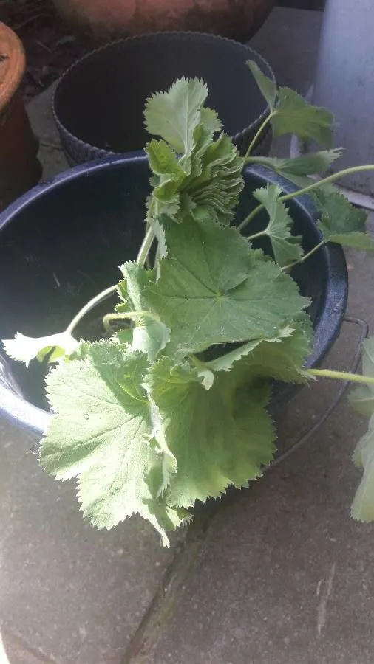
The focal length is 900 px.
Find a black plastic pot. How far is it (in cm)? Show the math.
Position in the image: (145, 72)
Endpoints: (52, 108), (272, 72)
Size in pixels = √((272 − 52)² + (108 − 72)²) = 223 px
Actual size ≈ 23.0 cm
Distance = focal length × actual size ÷ size in pixels = 900 × 23.0 ÷ 223 = 92.8 cm
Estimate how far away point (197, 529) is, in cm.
76.8
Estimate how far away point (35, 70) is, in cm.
120.2
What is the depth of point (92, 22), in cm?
100.2
